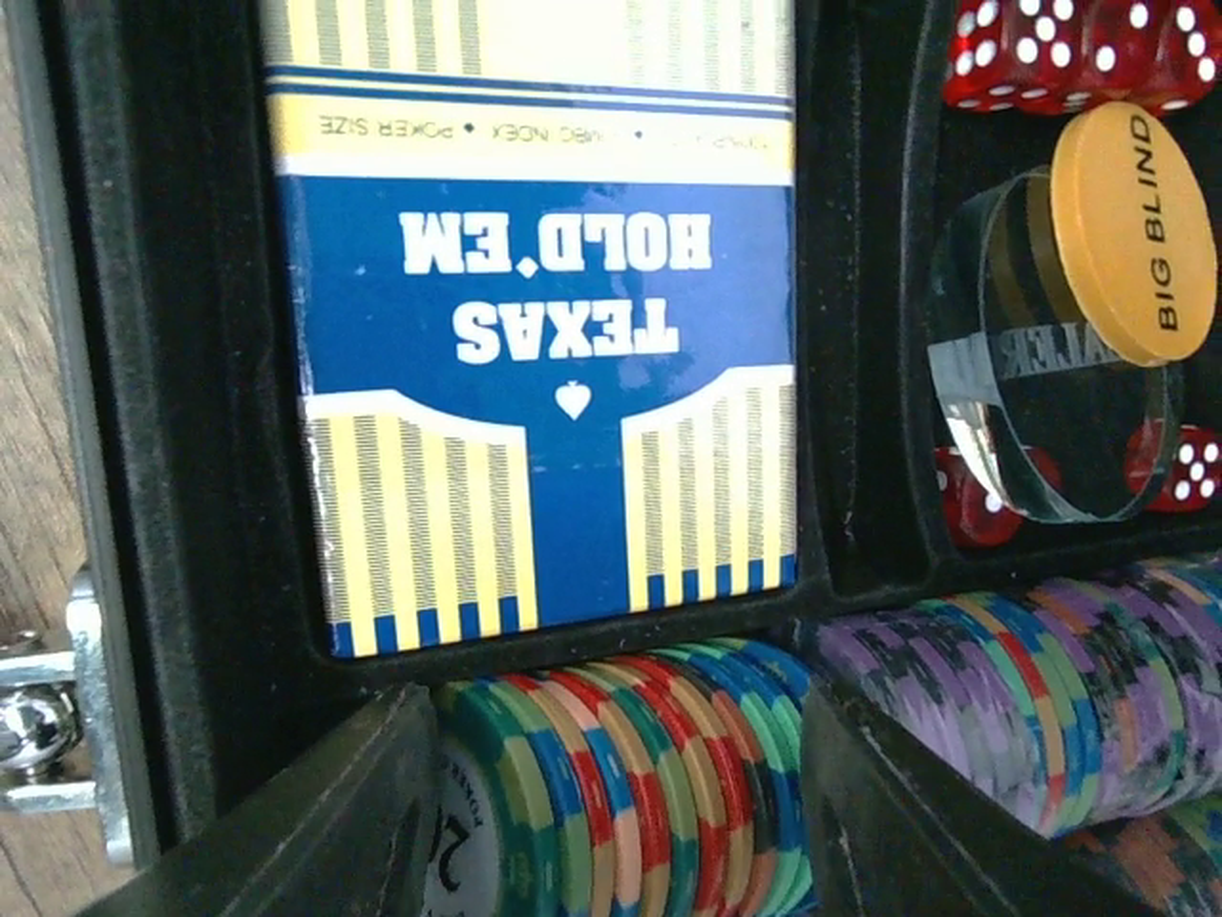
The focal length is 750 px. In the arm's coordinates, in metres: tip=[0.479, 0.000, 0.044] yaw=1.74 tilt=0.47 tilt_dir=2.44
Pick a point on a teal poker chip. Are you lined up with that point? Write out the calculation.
Teal poker chip: at (493, 858)
Going straight down, the gripper lands at: (619, 727)
Error right in the picture ≈ -0.018 m
Error up in the picture ≈ -0.011 m
Picture right, in the arm's axes = (cos(yaw), sin(yaw)) = (cos(1.74), sin(1.74)) = (-0.168, 0.986)
Picture up, in the arm's axes = (-sin(yaw), cos(yaw)) = (-0.986, -0.168)
Move = error right × picture right + error up × picture up = -0.018 × (-0.168, 0.986) + (-0.011) × (-0.986, -0.168) = (0.014, -0.016) m
New position = tip + move = (0.479, 0.000) + (0.014, -0.016) = (0.493, -0.016) m
Distance to move = √(0.014² + (-0.016)²) = 0.021 m
Lined up (within 0.02 m)? 0.021 ≥ 0.02, so no
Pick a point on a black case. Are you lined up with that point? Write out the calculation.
Black case: at (149, 157)
Going straight down, the gripper lands at: (619, 727)
Error right in the picture ≈ -0.048 m
Error up in the picture ≈ 0.065 m
Picture right, in the arm's axes = (cos(yaw), sin(yaw)) = (cos(1.74), sin(1.74)) = (-0.168, 0.986)
Picture up, in the arm's axes = (-sin(yaw), cos(yaw)) = (-0.986, -0.168)
Move = error right × picture right + error up × picture up = -0.048 × (-0.168, 0.986) + 0.065 × (-0.986, -0.168) = (-0.056, -0.058) m
New position = tip + move = (0.479, 0.000) + (-0.056, -0.058) = (0.423, -0.058) m
Distance to move = √((-0.056)² + (-0.058)²) = 0.081 m
Lined up (within 0.02 m)? 0.081 ≥ 0.02, so no
